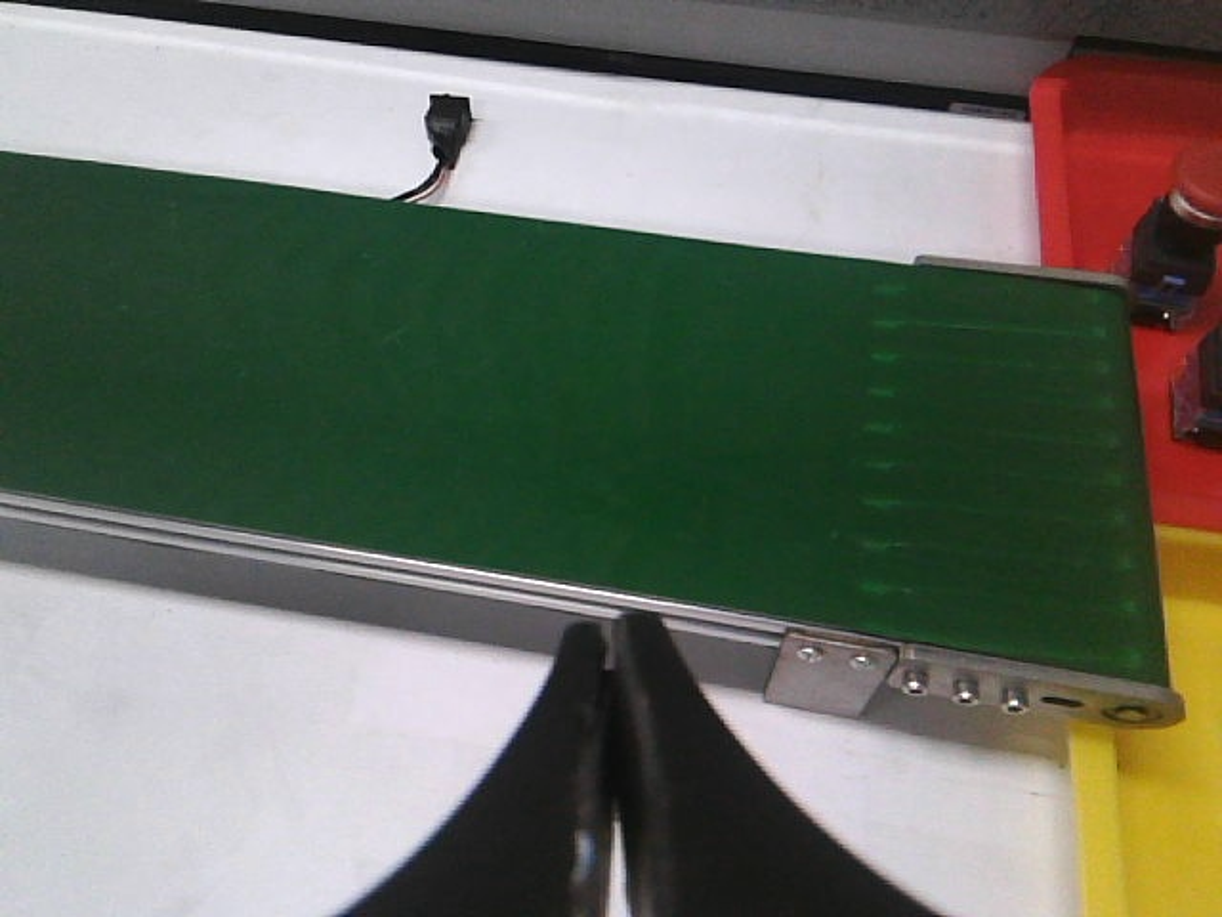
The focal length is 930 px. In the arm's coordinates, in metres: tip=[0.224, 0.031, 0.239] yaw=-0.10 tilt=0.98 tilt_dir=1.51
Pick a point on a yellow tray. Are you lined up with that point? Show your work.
Yellow tray: pixel (1148, 788)
Where the gripper would land if it went straight down: (666, 914)
Offset right in the image ≈ 0.163 m
Offset up in the image ≈ 0.041 m
Image right, in the arm's axes = (cos(yaw), sin(yaw)) = (cos(-0.10), sin(-0.10)) = (0.995, -0.100)
Image up, in the arm's axes = (-sin(yaw), cos(yaw)) = (0.100, 0.995)
Move = offset right × image right + offset up × image up = 0.163 × (0.995, -0.100) + 0.041 × (0.100, 0.995) = (0.166, 0.024) m
Goal = tip + move = (0.224, 0.031) + (0.166, 0.024) = (0.390, 0.055) m
Distance to move = √(0.166² + 0.024²) = 0.168 m
Lined up (within 0.02 m)? 0.168 ≥ 0.02, so no
